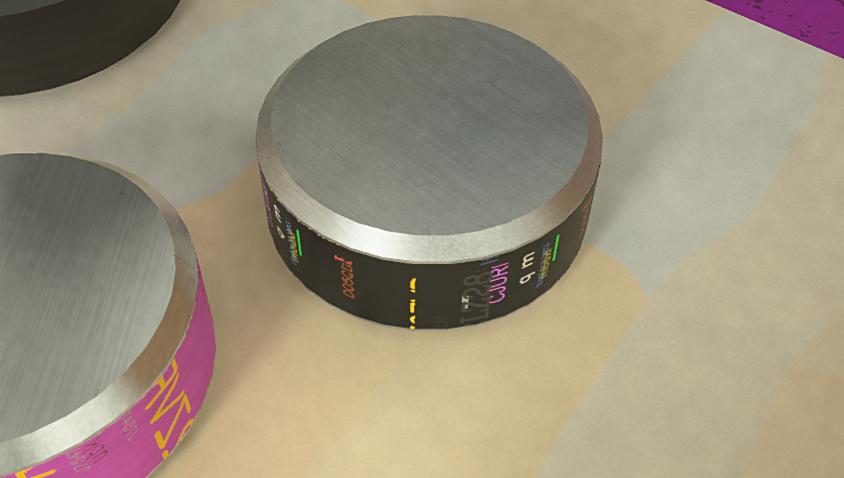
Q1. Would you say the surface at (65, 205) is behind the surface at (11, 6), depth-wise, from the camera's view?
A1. No

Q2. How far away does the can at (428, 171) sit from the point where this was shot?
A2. 230 mm

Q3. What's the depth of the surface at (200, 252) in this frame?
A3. 259 mm

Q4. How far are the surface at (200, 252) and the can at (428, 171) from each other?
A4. 68 mm

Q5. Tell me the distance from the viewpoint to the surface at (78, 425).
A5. 189 mm

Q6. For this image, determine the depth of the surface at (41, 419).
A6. 188 mm

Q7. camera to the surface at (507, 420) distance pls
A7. 228 mm

